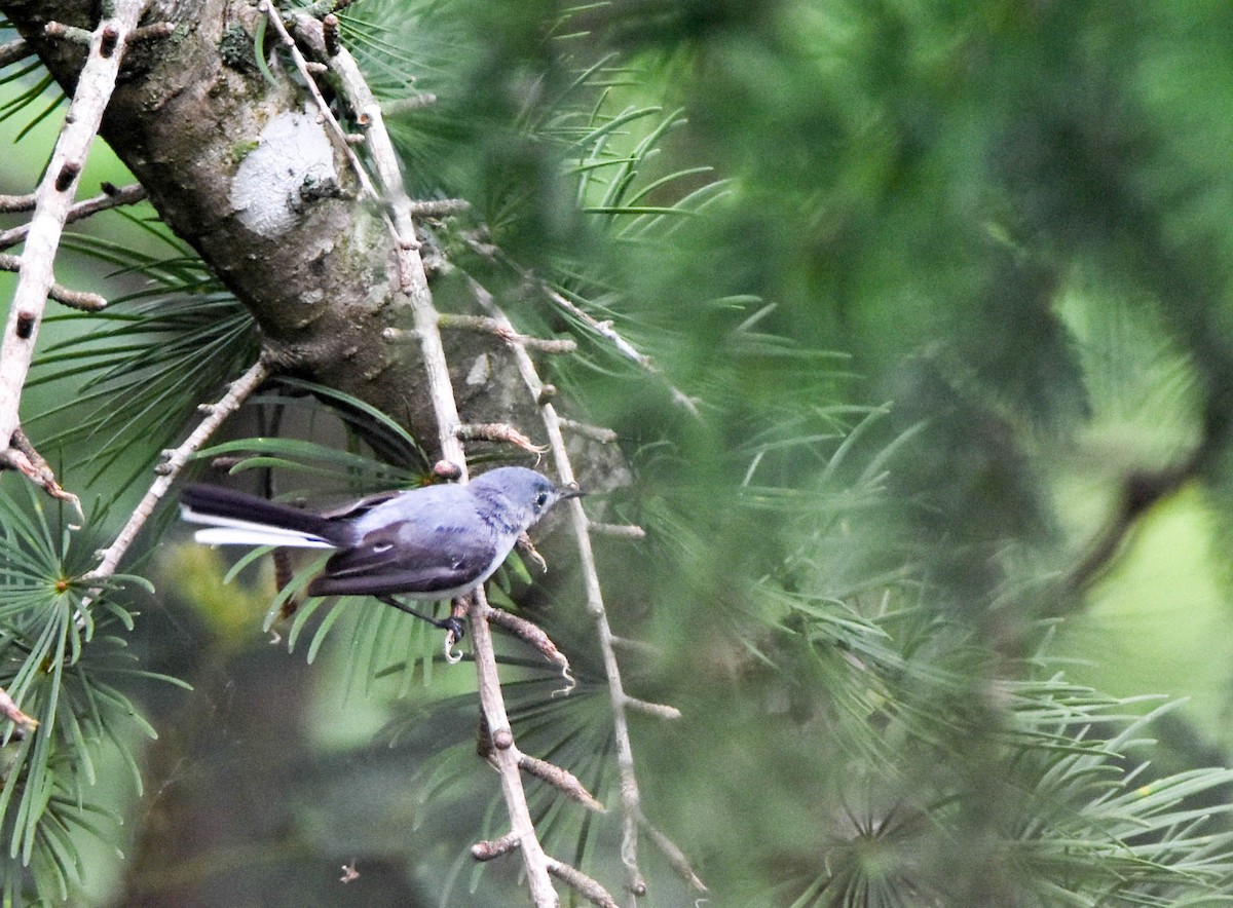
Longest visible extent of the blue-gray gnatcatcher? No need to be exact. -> roughly 108 mm
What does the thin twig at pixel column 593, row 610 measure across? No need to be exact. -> roughly 4 mm
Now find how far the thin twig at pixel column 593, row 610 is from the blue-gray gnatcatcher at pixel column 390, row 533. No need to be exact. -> roughly 89 mm
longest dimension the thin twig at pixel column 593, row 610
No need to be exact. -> roughly 150 mm
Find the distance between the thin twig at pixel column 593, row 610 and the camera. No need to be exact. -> roughly 378 mm
